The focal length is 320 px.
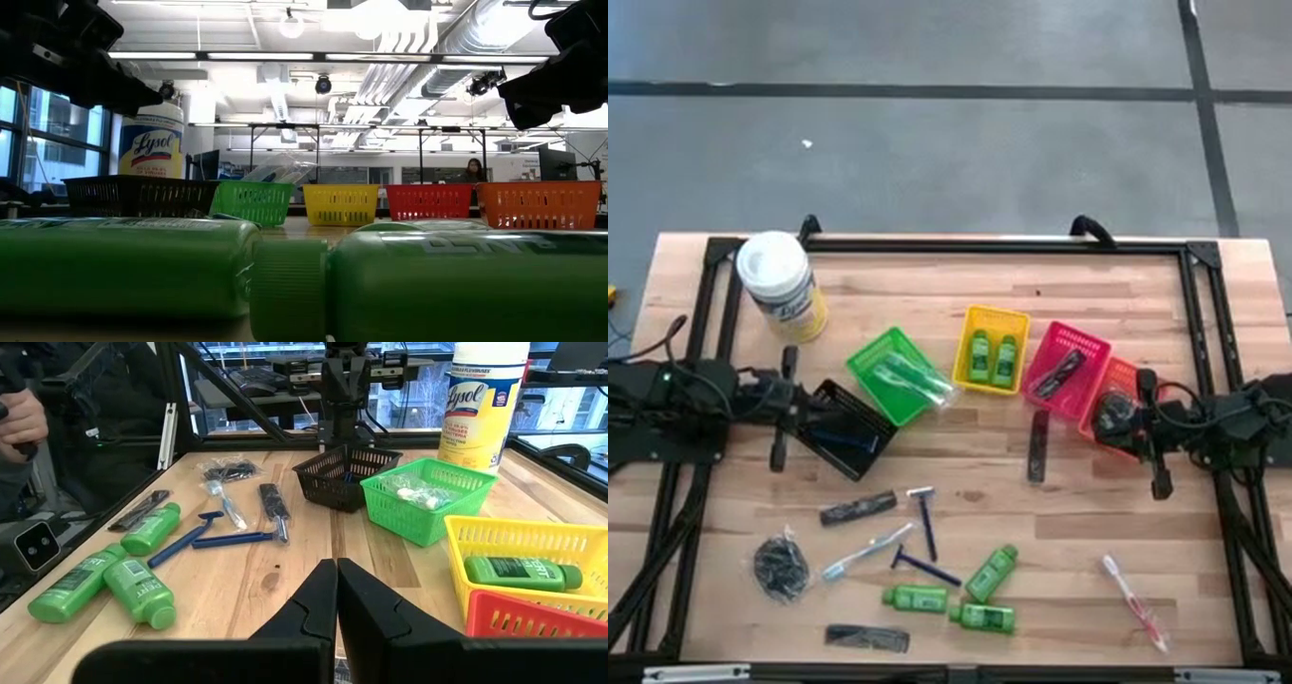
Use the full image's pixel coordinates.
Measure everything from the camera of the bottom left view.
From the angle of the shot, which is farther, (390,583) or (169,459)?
(169,459)

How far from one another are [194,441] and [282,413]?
1.336 feet

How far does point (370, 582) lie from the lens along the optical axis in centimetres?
8.4

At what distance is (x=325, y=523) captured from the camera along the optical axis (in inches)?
17.20

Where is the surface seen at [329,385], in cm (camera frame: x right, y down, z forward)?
(3.7, -18.7, 47.5)

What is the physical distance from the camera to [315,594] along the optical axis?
0.252 ft

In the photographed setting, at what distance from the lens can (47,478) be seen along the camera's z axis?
1.36m

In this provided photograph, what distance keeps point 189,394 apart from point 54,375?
28.6cm

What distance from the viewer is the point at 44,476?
1352 millimetres

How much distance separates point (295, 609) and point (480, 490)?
1.295 ft

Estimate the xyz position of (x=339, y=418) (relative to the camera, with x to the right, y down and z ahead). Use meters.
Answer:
(0.074, -0.199, 0.681)

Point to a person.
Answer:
[14,416]

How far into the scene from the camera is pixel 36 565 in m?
0.34

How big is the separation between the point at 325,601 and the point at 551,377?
3129 mm

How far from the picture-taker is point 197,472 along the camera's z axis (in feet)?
2.02

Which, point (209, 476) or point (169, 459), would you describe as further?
point (169, 459)

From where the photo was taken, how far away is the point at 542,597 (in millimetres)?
224

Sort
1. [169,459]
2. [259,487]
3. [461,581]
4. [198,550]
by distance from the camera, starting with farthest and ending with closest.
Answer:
[169,459], [259,487], [198,550], [461,581]
